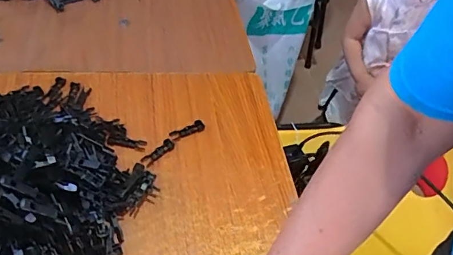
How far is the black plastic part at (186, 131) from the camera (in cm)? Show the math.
Edges: (170, 138), (204, 123)
True size ≈ 5.5 cm
Size in pixels = sqrt((204 - 170)^2 + (138 - 123)^2) = 37 px
Focal length ≈ 440 px
Depth = focal length * true size / size in pixels = 440 * 5.5 / 37 = 65.4 cm
